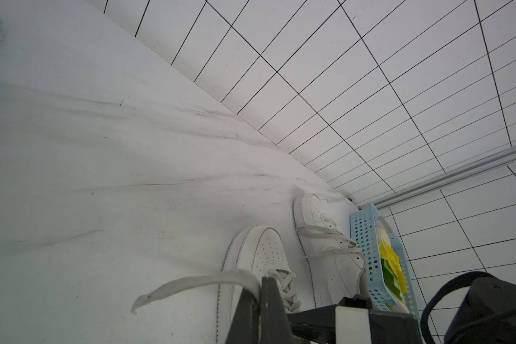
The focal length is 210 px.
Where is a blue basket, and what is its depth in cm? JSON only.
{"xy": [365, 220], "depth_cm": 65.0}
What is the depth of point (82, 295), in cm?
20.6
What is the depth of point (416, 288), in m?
0.64
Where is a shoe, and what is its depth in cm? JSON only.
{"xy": [334, 254], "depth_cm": 41.0}
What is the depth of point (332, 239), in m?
0.43
